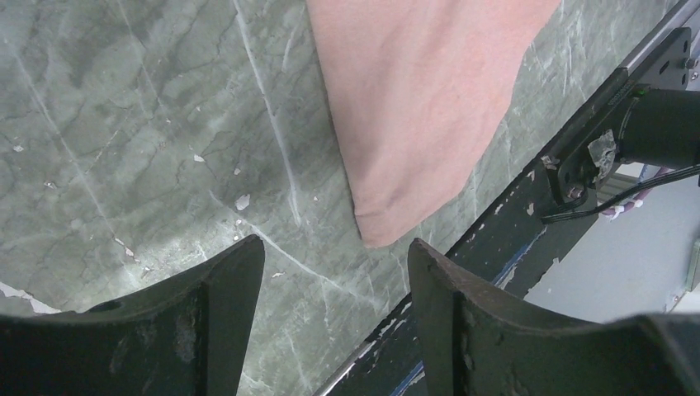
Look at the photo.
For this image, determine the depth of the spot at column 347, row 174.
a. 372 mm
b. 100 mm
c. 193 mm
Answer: c
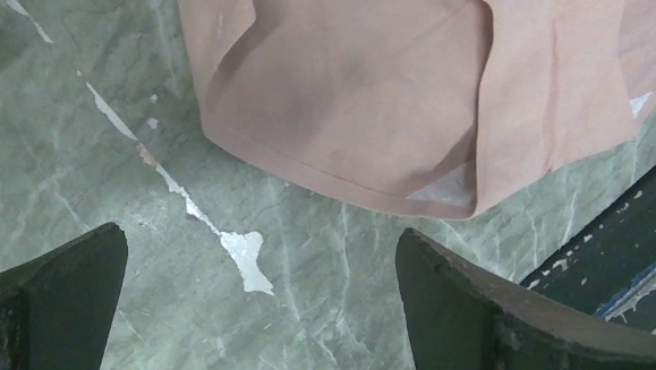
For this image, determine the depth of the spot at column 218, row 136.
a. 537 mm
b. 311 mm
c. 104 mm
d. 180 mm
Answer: d
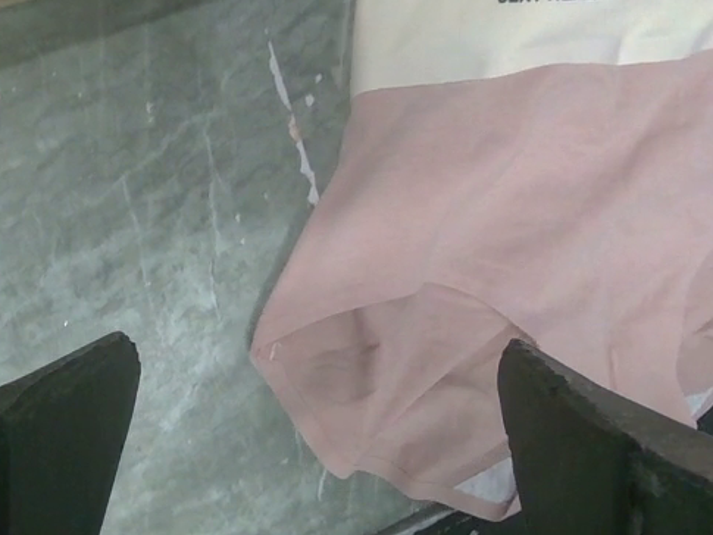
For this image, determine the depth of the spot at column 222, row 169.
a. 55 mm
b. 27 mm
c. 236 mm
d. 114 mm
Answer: c
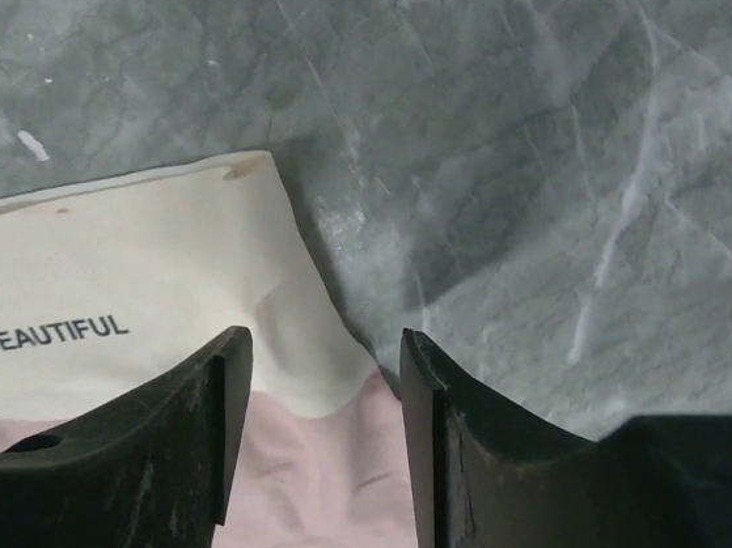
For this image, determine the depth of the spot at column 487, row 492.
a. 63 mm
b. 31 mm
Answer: a
